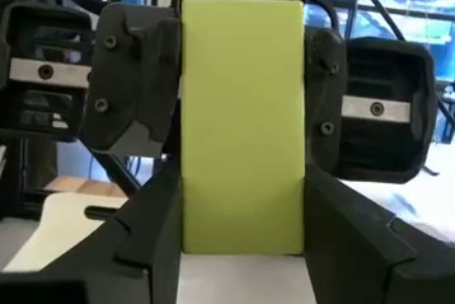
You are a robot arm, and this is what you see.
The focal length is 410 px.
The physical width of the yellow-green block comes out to 28 mm.
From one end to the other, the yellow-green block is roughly 58 mm.
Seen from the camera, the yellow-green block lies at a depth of 96 mm.
